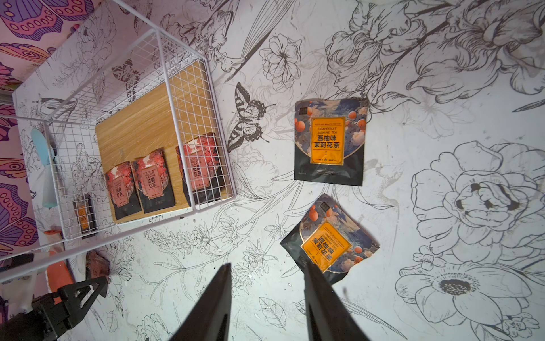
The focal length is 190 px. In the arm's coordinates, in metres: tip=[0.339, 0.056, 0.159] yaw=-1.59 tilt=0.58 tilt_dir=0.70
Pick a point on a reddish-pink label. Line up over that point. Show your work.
Reddish-pink label: at (150, 179)
Spot straight below the gripper: (317, 208)
Offset right in the image: about -0.275 m
Offset up in the image: about 0.022 m
Image right, in the arm's axes = (cos(yaw), sin(yaw)) = (cos(-1.59), sin(-1.59)) = (-0.019, -1.000)
Image up, in the arm's axes = (-sin(yaw), cos(yaw)) = (1.000, -0.019)
Move = offset right * image right + offset up * image up = -0.275 * (-0.019, -1.000) + 0.022 * (1.000, -0.019) = (0.027, 0.275) m
Goal = tip + move = (0.339, 0.056) + (0.027, 0.275) = (0.366, 0.331) m
Distance to move = sqrt(0.027^2 + 0.275^2) = 0.276 m
Lined up to begin with (within 0.02 m)? 0.276 >= 0.02, so no
